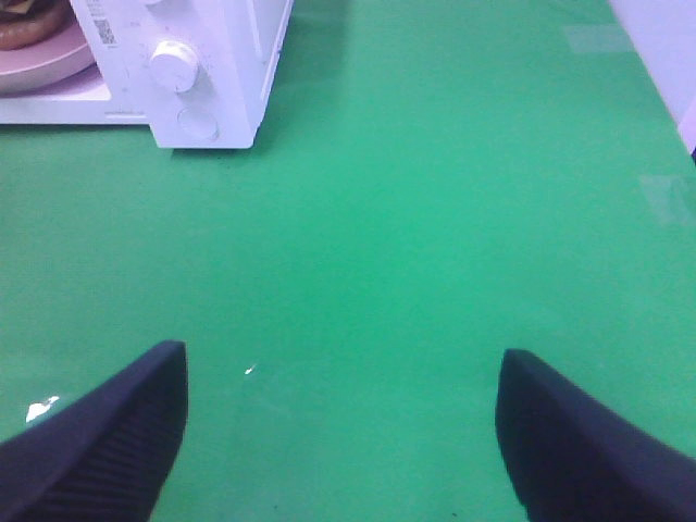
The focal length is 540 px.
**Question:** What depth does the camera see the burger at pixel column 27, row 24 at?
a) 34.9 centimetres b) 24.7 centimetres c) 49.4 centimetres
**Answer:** c)

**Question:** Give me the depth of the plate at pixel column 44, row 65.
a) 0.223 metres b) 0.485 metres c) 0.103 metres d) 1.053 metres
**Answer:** b)

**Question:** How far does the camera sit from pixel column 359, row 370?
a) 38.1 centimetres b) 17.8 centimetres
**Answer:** a)

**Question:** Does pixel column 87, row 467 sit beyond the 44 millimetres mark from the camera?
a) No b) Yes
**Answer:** b)

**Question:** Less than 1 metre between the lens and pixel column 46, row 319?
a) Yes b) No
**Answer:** a)

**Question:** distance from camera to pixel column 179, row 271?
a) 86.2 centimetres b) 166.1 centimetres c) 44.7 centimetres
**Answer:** c)

